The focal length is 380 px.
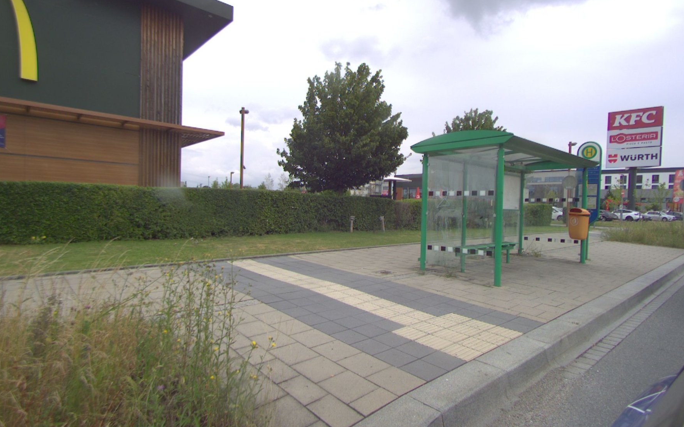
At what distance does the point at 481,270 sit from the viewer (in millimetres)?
7436

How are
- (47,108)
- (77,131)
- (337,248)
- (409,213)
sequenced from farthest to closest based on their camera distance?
(409,213), (77,131), (47,108), (337,248)

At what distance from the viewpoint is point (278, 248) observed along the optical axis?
30.3 feet

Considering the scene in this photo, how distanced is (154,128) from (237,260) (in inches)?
418

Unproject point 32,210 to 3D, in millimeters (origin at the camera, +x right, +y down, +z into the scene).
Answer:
(-6921, -74, 8397)

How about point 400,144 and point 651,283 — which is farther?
point 400,144

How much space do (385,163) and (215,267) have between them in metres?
8.88

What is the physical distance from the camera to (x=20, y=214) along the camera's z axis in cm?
827

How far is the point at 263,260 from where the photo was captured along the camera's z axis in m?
7.80

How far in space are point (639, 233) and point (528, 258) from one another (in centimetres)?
986

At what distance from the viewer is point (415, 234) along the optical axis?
14142 millimetres

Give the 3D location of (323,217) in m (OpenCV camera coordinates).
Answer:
(-0.71, 0.14, 14.31)

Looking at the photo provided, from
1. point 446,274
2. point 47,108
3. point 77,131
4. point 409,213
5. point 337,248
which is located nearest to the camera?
point 446,274

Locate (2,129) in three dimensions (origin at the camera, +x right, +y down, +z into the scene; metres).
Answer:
(-11.31, -2.69, 12.52)

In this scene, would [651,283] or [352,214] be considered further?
[352,214]

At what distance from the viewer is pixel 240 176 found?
19.4 metres

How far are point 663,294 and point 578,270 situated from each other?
1.37 meters

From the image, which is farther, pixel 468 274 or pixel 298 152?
pixel 298 152

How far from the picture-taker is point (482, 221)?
21197 millimetres

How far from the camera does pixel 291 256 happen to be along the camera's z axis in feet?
27.5

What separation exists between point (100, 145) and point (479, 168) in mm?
13606

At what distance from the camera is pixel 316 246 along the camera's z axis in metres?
9.89

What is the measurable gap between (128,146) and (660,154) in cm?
8646
